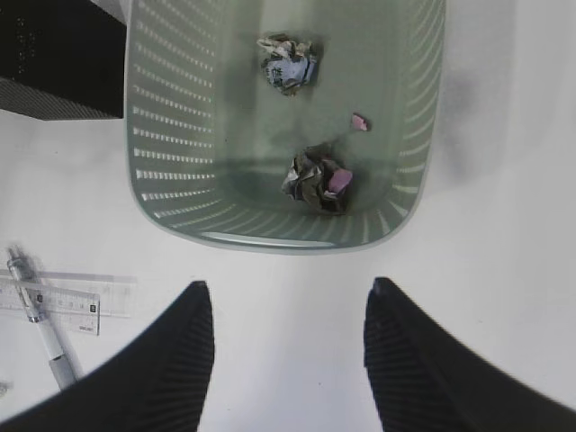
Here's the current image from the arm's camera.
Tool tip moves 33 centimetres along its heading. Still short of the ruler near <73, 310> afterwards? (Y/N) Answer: N
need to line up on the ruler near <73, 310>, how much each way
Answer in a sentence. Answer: For a straight-on approach to the ruler near <73, 310>, shift the end effector 15.8 centimetres left and 14.3 centimetres down.
